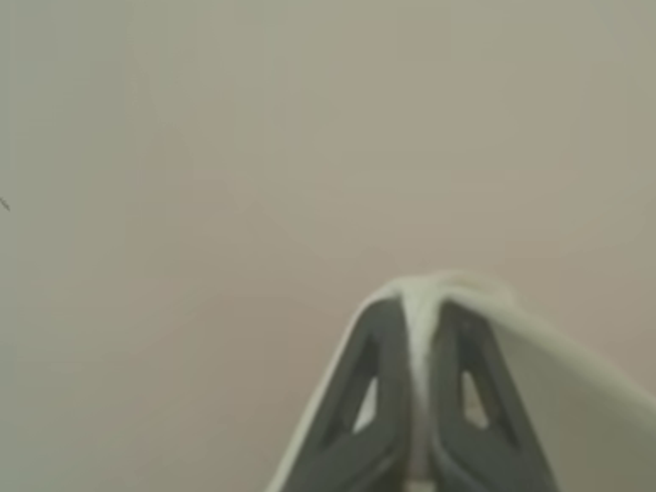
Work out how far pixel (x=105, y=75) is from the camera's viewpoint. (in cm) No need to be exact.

44

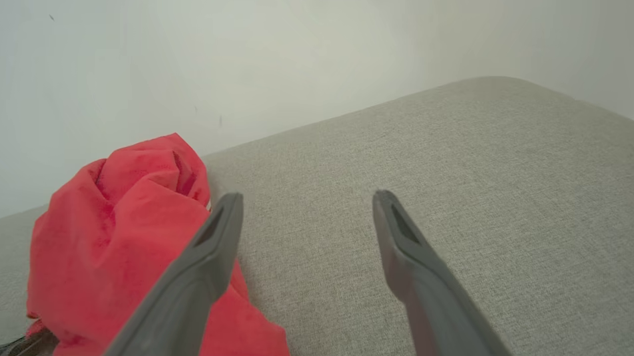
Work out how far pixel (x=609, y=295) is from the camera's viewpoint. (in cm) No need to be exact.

17

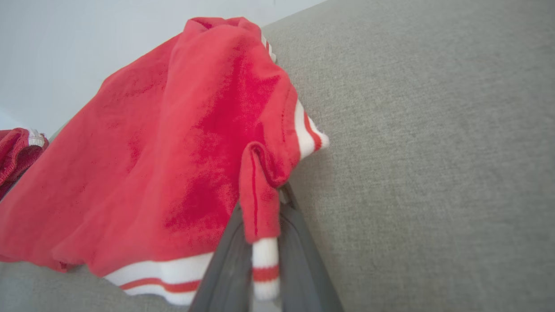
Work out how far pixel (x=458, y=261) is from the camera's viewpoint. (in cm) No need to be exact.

8

